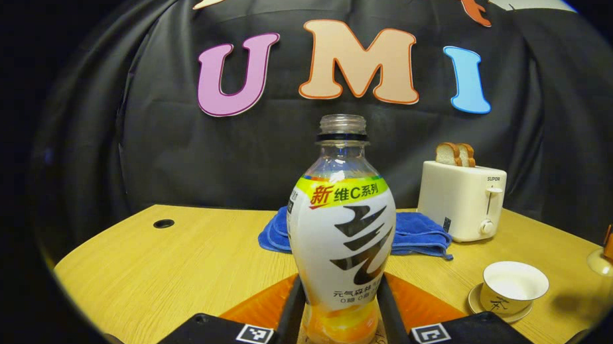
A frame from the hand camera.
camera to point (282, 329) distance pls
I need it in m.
0.068
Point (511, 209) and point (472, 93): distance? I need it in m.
0.535
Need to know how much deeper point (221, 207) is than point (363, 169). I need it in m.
0.522
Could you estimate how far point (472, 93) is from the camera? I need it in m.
0.507
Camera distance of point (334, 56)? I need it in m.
0.541
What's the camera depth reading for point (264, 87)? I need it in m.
0.564
